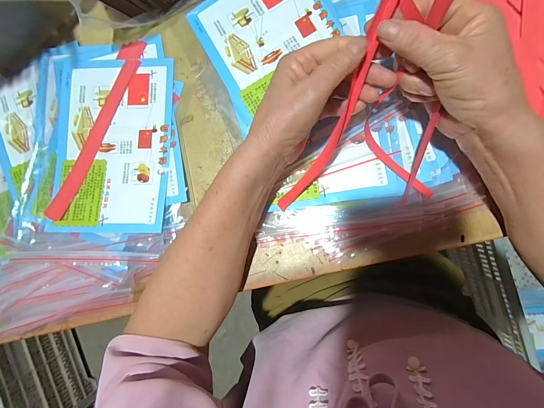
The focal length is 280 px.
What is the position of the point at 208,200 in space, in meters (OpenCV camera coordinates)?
(-0.057, -0.003, 0.253)

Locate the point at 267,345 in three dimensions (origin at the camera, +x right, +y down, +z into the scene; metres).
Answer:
(-0.005, 0.158, 0.316)

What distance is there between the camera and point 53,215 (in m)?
0.339

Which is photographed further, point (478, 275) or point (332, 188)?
point (478, 275)

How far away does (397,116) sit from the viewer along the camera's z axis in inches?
11.77

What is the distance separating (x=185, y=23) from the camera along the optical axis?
345 millimetres

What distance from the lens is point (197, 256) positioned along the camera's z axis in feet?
0.849

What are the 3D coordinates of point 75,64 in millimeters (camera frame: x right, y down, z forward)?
(-251, -178, 360)

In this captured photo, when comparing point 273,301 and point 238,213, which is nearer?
point 238,213

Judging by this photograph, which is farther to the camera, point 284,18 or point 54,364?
point 54,364

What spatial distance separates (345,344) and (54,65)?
485 millimetres

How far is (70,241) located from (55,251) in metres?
0.019

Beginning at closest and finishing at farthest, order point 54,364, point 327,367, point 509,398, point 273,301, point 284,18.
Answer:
point 509,398 → point 327,367 → point 284,18 → point 273,301 → point 54,364

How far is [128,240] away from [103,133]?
0.139 metres

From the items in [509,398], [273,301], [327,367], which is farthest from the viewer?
[273,301]

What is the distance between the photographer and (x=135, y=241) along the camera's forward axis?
1.065 feet

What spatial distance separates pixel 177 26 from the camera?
0.346m

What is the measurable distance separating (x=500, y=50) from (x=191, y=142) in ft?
0.970

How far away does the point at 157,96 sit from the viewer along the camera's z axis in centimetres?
34.6

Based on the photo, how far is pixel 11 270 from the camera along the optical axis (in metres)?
0.334

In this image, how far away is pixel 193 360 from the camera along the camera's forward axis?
0.278m

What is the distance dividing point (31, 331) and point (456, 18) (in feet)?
1.796

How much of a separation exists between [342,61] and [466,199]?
0.623 ft
